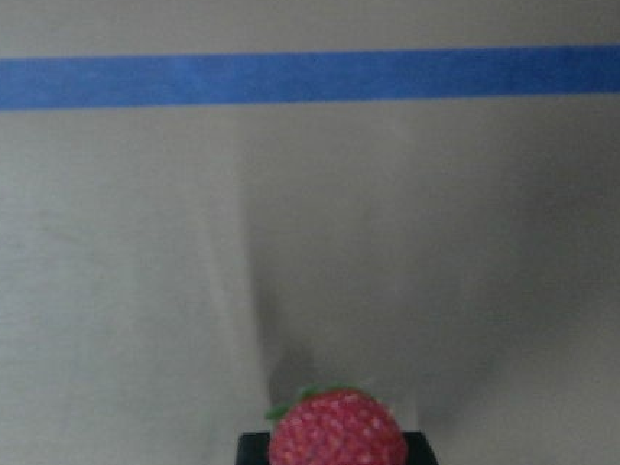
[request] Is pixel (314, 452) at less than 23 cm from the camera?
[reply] yes
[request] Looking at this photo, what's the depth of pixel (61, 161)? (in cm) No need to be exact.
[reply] ~14 cm
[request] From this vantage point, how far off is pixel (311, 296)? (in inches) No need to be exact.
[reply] ~6 in
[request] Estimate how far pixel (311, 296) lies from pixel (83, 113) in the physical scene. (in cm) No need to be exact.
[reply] ~7 cm
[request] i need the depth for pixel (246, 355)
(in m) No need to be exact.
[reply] ~0.16 m
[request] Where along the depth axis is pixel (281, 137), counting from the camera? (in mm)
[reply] ~147 mm
